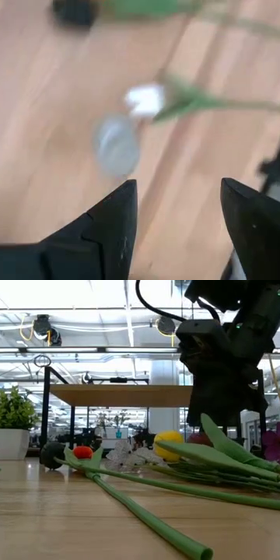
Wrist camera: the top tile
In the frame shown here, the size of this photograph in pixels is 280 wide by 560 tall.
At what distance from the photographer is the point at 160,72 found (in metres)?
0.321

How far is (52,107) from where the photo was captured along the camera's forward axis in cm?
29.5

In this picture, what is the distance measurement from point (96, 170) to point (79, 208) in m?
0.054

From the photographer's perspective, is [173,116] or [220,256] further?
[220,256]

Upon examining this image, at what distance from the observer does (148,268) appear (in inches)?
14.24

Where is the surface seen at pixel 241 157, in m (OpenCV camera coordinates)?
(0.155, 0.027, 0.376)

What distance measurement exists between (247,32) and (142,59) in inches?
6.27

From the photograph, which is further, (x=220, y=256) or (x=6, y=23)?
(x=220, y=256)

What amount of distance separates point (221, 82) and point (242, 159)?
0.396 ft

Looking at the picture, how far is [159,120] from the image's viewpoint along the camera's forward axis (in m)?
0.331

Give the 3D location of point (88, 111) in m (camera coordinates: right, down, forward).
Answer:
(-0.061, -0.034, 0.306)

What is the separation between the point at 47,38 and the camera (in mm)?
282

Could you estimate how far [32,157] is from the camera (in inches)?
11.71

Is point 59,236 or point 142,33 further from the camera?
point 142,33

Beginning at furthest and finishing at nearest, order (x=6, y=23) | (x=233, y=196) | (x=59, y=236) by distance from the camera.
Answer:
(x=6, y=23)
(x=233, y=196)
(x=59, y=236)

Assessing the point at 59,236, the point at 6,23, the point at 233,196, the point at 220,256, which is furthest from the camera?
the point at 220,256

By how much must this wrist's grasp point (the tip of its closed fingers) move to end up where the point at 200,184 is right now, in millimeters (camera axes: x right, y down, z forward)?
(72, 45, 255)

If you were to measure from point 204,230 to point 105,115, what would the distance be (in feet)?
0.757

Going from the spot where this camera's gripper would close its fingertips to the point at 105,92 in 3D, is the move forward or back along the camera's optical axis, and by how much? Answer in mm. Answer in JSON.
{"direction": "forward", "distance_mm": 199}

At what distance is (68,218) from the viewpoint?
0.319 metres

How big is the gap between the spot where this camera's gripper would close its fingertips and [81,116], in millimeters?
219

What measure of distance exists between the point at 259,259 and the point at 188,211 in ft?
0.993

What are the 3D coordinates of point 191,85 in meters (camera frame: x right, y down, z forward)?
(0.070, -0.073, 0.336)

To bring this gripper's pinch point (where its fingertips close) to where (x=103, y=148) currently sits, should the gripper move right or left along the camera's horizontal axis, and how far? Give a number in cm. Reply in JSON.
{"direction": "left", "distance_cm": 6.1}

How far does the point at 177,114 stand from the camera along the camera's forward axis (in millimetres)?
336

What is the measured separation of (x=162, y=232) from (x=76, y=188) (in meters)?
0.140

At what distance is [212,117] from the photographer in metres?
0.352
